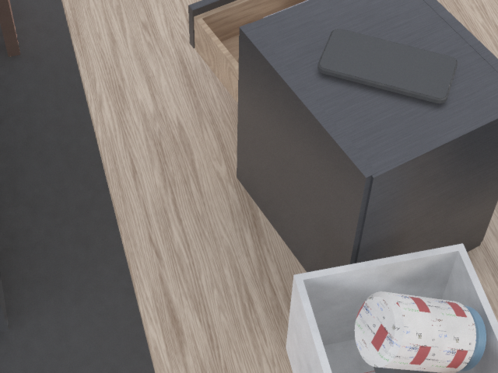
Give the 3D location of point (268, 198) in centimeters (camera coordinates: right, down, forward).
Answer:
(2.6, 1.6, 129.3)

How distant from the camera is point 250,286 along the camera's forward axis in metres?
1.262

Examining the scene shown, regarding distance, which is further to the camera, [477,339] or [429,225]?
[429,225]

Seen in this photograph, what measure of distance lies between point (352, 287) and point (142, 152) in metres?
0.430

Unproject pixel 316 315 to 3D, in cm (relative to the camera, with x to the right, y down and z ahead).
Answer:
(7.9, 15.2, 114.1)

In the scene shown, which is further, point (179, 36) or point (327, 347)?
point (179, 36)

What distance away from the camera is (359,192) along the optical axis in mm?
1037

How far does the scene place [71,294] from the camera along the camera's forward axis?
1.992 meters

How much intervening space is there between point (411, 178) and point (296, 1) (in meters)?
0.452

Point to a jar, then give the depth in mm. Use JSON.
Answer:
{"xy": [419, 333], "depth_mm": 979}

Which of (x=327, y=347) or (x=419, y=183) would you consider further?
(x=327, y=347)

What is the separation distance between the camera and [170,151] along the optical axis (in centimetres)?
139.9

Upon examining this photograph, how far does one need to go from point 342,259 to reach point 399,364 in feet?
0.635

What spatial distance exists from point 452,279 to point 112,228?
1.101 m

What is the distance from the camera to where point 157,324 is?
1225 millimetres

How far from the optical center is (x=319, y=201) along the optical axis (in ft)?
3.751

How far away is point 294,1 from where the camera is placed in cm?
140.6

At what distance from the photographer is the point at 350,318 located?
1167mm
